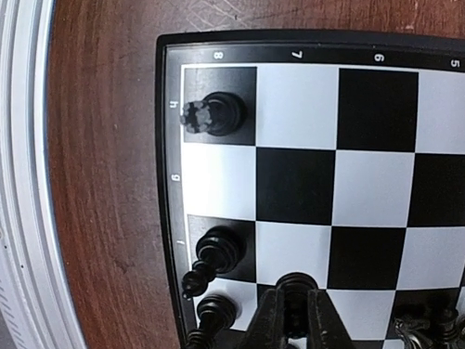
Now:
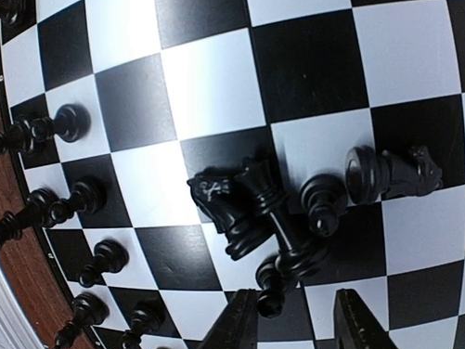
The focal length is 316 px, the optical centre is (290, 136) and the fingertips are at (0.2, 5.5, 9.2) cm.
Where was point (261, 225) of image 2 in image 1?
out of view
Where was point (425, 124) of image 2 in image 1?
out of view
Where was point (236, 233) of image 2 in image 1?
out of view
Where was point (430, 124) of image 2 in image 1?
out of view
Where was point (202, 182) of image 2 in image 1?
[413, 322]
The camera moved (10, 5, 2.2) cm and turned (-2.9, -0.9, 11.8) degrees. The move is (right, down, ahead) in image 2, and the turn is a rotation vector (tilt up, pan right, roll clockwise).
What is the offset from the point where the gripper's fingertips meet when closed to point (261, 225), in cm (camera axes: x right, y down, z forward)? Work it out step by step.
Same point in image 1: out of view, so can't triangulate
Depth ≈ 9.5 cm
Right of the camera = (x - centre x) × depth / focal length = (261 - 290) × 9.5 / 316 = -0.9 cm
Down from the camera = (y - centre y) × depth / focal length = (225 - 136) × 9.5 / 316 = 2.7 cm
Offset = (right, down, depth) - fingertips = (-0.9, 2.7, 9.5) - (0.2, 5.5, 9.2) = (-1.1, -2.8, 0.3) cm
Between the fingers? no
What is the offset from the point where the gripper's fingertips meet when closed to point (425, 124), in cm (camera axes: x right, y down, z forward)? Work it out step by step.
Same point in image 1: out of view, so can't triangulate
Depth ≈ 9.5 cm
Right of the camera ≈ 4.3 cm
Down from the camera ≈ -0.4 cm
Offset = (right, down, depth) - fingertips = (4.3, -0.4, 9.5) - (0.2, 5.5, 9.2) = (4.1, -5.9, 0.3) cm
Between the fingers? no
